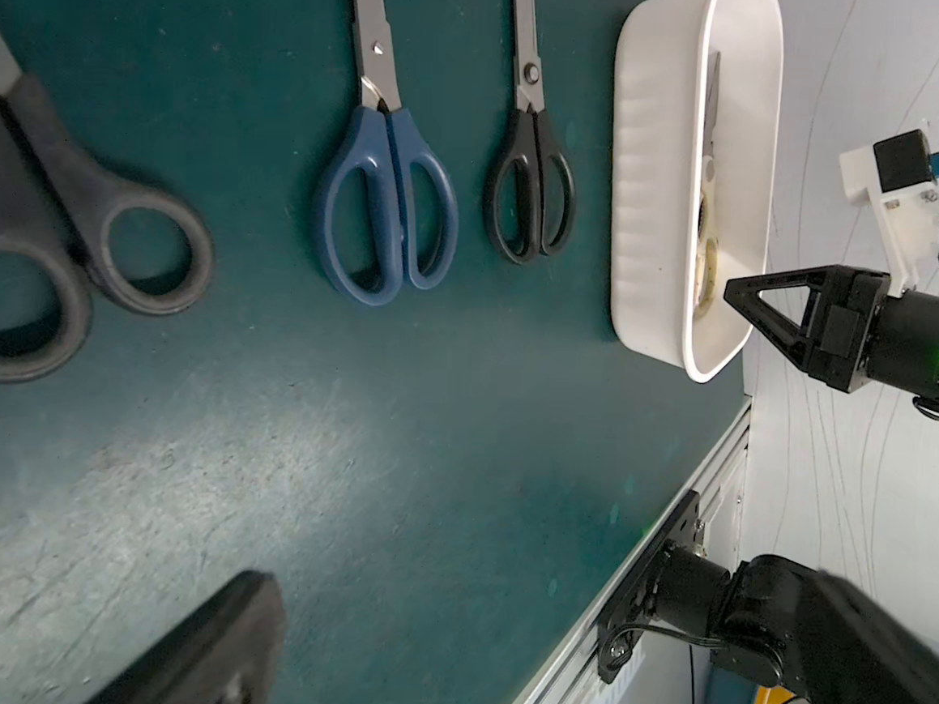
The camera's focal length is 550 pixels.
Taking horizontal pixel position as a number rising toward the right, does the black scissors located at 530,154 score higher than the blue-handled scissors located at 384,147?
yes
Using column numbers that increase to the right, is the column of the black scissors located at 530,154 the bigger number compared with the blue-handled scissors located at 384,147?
yes
